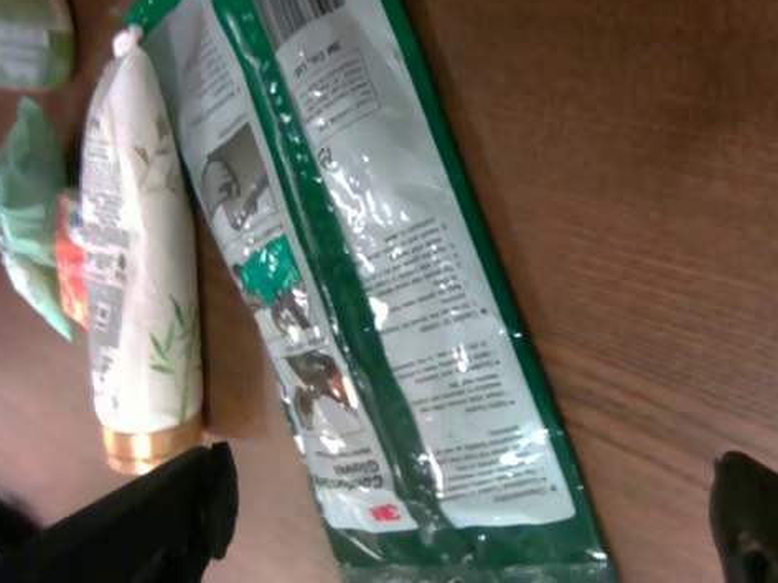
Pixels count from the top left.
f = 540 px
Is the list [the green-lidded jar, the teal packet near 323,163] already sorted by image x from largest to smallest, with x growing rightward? no
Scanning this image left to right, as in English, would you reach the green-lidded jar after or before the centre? before
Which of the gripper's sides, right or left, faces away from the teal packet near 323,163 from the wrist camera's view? right
